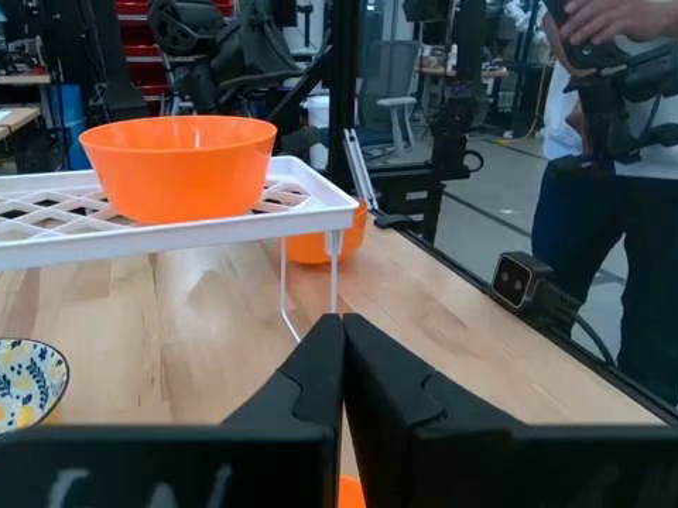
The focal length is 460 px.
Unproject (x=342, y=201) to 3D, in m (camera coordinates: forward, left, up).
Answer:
(0.285, -0.002, 0.033)

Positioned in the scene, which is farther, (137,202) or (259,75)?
(259,75)

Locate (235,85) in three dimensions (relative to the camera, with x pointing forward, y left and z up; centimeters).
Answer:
(48.0, 11.1, 18.0)

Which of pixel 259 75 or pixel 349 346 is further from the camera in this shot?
pixel 259 75

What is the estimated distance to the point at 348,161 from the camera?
775 mm

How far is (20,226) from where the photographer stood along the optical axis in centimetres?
23.7

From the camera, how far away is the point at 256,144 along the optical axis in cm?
25.3

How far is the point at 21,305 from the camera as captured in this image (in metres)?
0.431

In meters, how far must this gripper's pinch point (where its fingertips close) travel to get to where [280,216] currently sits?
0.155

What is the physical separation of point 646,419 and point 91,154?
1.342 ft

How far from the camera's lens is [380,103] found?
11.517ft

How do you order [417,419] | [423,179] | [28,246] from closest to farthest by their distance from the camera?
[417,419], [28,246], [423,179]

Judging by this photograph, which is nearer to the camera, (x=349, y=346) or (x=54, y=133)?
(x=349, y=346)

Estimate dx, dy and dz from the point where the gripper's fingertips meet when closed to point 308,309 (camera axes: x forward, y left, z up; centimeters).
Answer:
(34.4, 3.2, -3.5)

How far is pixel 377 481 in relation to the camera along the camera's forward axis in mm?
78

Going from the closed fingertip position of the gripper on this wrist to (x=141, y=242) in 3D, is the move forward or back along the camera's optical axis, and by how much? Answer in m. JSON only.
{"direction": "forward", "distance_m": 0.121}

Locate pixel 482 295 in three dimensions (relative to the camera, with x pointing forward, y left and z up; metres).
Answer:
(0.498, -0.151, -0.044)

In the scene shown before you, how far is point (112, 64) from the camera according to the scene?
0.607 m

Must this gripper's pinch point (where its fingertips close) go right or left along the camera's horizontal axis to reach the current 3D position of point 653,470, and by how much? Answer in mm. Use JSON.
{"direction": "right", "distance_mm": 22}

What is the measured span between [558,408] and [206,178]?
0.963 ft

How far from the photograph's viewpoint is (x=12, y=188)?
306 mm

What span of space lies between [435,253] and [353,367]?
518mm

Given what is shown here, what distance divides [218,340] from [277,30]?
31.6 centimetres

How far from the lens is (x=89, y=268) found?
0.506m

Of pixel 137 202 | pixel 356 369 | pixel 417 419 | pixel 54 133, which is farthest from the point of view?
pixel 54 133

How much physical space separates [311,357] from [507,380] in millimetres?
330

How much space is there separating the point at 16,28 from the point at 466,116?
3698 millimetres
